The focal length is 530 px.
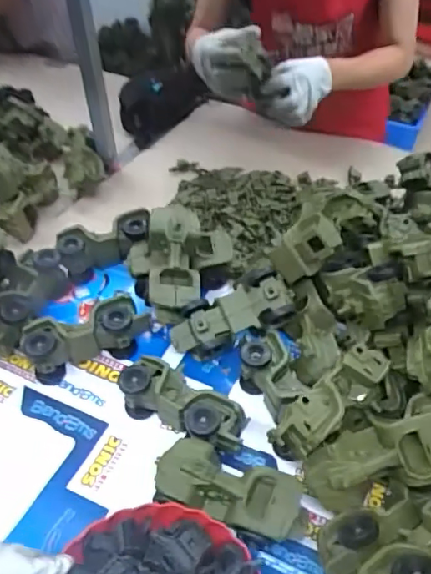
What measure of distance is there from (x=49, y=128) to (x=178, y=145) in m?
0.278

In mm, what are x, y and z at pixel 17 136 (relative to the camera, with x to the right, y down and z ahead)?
(-402, -305, 1115)

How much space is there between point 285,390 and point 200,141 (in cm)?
71.7

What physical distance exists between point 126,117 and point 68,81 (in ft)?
0.846

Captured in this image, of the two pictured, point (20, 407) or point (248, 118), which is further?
point (248, 118)

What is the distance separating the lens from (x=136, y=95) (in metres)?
1.234

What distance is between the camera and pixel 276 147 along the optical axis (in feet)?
4.029

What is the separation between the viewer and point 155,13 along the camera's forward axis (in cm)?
242.9

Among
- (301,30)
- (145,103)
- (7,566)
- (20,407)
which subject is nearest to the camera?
(7,566)

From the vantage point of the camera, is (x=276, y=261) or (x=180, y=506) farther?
(x=276, y=261)

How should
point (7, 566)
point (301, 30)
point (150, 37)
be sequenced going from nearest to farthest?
1. point (7, 566)
2. point (301, 30)
3. point (150, 37)

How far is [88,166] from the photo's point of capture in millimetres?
1079

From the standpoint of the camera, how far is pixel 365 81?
106.2 cm

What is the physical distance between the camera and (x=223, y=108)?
1320 mm

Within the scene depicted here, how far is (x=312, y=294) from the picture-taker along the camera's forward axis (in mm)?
822

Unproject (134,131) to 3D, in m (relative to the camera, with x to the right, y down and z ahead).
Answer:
(-0.178, -0.345, 1.212)

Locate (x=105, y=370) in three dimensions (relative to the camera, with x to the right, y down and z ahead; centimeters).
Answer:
(-16.7, 12.8, 81.3)

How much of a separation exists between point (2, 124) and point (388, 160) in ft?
2.604

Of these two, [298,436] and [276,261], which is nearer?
[298,436]

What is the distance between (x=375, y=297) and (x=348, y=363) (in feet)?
0.353

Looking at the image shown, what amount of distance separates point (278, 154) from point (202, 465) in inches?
31.50

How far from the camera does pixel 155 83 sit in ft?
3.953

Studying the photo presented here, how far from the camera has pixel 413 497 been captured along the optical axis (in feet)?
2.000
